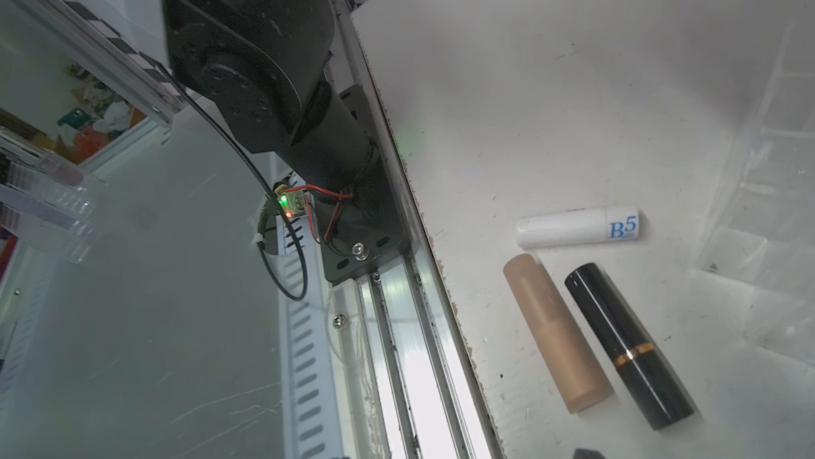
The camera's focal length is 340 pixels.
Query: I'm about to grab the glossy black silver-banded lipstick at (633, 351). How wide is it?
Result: 21mm
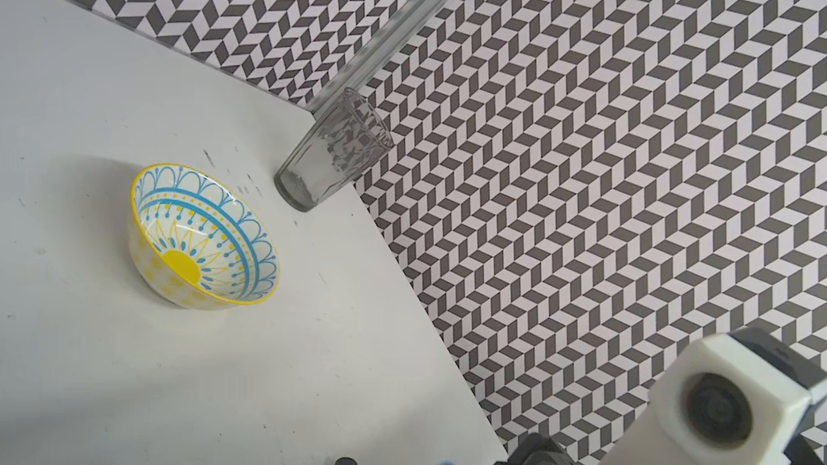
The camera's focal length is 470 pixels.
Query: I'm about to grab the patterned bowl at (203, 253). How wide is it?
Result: 117mm
